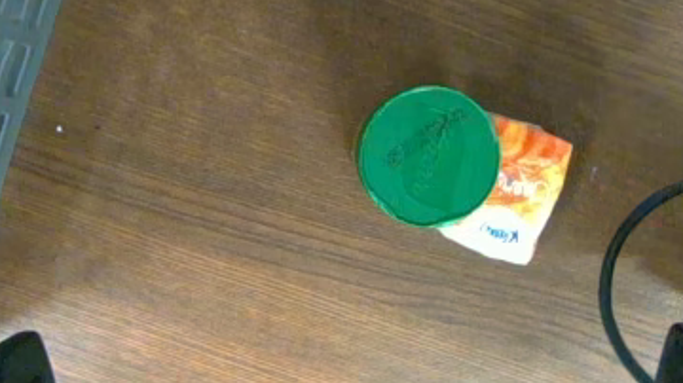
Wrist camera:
Give me the depth of the orange packet. Answer in centimetres. Round it.
34 cm
Forward distance along the gripper's axis, fingertips to the green-lidded jar (centimetres)? Round it.
18 cm
Checking alignment with the green-lidded jar: does the arm go left or right?
right
Where does the orange packet sit, left or right, with respect to the gripper?
right
